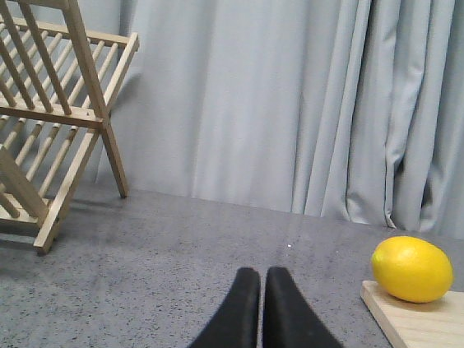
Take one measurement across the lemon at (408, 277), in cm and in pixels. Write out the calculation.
Physical size ≈ 6.3 cm
Opposite edges: (399, 299), (425, 241)
Size in the image = √((425 - 399)² + (299 - 241)²) = 64 px
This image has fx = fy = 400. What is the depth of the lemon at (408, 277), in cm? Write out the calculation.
Depth = focal length × physical size / size in the image = 400 × 6.3 / 64 = 39.4 cm
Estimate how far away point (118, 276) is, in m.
0.41
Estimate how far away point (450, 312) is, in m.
0.41
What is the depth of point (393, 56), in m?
0.72
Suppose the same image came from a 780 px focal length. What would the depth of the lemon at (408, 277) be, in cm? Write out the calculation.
Depth = focal length × physical size / size in the image = 780 × 6.3 / 64 = 76.8 cm
